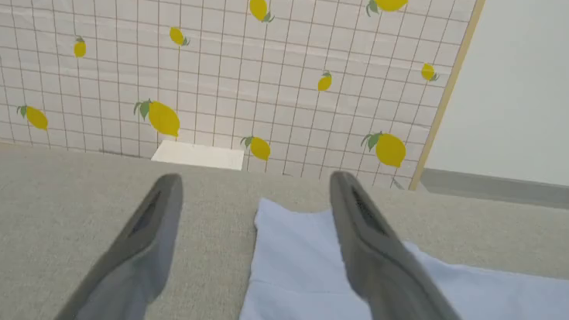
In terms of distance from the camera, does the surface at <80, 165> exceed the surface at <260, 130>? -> Nope
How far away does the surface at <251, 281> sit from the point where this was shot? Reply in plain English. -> Relative to the camera, the surface at <251, 281> sits at a depth of 29.6 cm.
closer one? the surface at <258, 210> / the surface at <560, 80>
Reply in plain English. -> From the camera's viewpoint, the closer of the surface at <258, 210> and the surface at <560, 80> is the surface at <258, 210>.
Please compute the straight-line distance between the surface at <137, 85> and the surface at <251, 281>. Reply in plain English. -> Between the surface at <137, 85> and the surface at <251, 281>, the distance is 75.0 cm.
